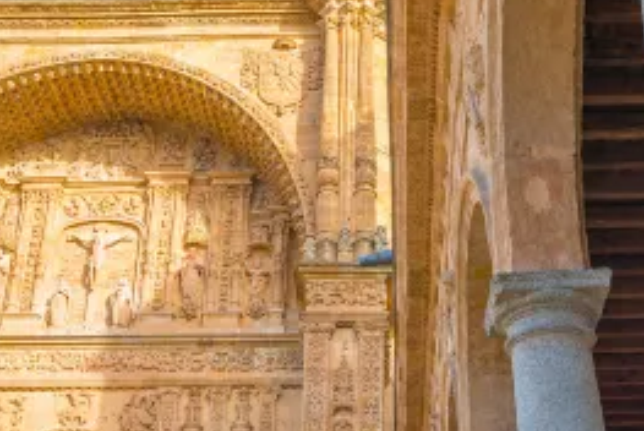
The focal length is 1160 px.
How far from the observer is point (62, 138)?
21688 millimetres

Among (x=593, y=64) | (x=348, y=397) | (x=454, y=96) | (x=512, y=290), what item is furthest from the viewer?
(x=348, y=397)

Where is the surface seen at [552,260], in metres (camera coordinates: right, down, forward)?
(0.92, 0.18, 4.72)

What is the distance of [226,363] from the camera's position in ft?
60.8

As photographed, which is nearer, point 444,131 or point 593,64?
point 593,64

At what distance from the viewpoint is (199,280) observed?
1964cm

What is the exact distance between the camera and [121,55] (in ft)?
66.9

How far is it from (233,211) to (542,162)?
15.8 m

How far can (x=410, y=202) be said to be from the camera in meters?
8.56

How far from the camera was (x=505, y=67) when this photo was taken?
4798 mm

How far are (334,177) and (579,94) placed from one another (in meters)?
13.3

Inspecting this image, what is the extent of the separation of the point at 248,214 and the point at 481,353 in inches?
564

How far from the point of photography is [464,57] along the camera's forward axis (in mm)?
6050

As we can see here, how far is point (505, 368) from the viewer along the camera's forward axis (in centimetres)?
627

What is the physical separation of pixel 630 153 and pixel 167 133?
1613 centimetres

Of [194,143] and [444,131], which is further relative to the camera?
[194,143]

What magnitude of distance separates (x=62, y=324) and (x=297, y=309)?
13.2ft

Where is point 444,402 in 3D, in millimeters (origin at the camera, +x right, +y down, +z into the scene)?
(894, 1378, 8539)

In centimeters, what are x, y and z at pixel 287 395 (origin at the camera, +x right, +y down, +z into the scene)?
(-55, 284, 1820)

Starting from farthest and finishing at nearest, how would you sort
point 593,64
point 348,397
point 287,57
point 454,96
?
1. point 287,57
2. point 348,397
3. point 454,96
4. point 593,64

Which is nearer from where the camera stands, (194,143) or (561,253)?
(561,253)

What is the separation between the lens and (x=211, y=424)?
1812 centimetres

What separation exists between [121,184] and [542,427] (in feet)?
57.0
